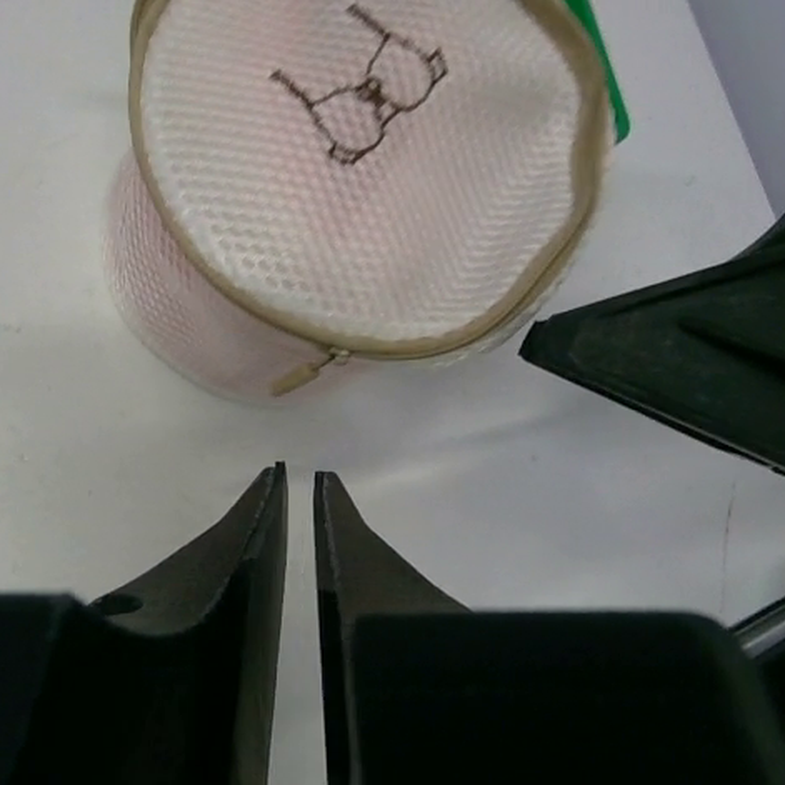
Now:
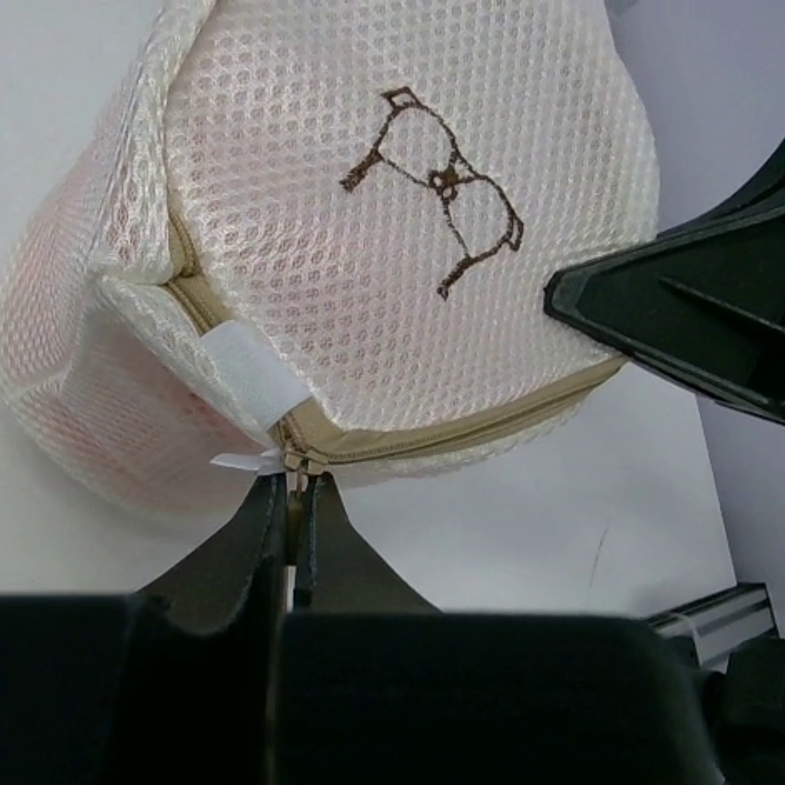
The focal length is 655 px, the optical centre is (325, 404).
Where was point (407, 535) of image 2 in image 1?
[495, 551]
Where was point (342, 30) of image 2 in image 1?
out of view
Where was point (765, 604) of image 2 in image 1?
out of view
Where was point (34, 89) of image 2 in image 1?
out of view
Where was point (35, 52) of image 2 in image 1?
out of view
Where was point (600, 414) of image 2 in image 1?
hidden
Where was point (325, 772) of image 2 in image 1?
on the gripper
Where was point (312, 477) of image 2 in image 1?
on the gripper
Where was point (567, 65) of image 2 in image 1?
out of view
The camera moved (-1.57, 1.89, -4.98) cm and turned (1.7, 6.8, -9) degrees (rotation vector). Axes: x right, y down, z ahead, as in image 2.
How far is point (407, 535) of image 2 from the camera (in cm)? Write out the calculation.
In image 1: (495, 551)
Lens distortion: small
With the camera's turn undone = (495, 551) rotated by (-1.7, -6.8, 9) degrees = (389, 587)
Disparity in y = 587 − 535 = 52 px
Pixels from centre = 587 − 404 = 183 px
Depth = (focal length × move down − pixels from centre × move ahead) ÷ disparity = (655 × 1.89 − 183 × (-4.98)) ÷ 52 = (1237.95 − (-911.34)) ÷ 52 = 2149.29 ÷ 52 = 41.3 cm
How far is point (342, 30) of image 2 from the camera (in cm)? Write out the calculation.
In image 1: out of view, so can't triangulate
Estimated depth ≈ 16.7 cm
